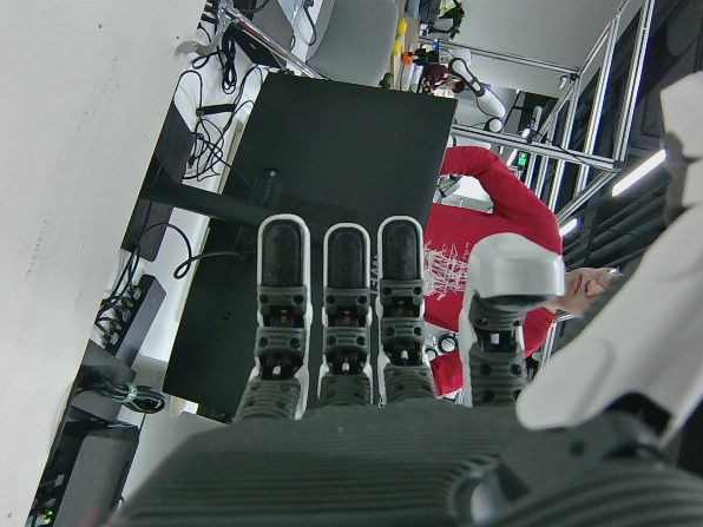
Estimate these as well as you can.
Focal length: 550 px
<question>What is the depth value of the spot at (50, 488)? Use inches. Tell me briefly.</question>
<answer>The spot at (50, 488) appears at a camera distance of 27.8 in.</answer>
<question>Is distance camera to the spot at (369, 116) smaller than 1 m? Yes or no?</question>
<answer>Yes</answer>
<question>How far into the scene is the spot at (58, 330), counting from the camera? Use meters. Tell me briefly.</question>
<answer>From the lens, the spot at (58, 330) is about 0.584 m away.</answer>
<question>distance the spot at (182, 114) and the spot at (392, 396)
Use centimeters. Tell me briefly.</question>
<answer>The spot at (392, 396) lies at a distance from the spot at (182, 114) of about 80.2 cm.</answer>
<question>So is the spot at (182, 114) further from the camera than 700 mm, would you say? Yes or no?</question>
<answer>Yes</answer>
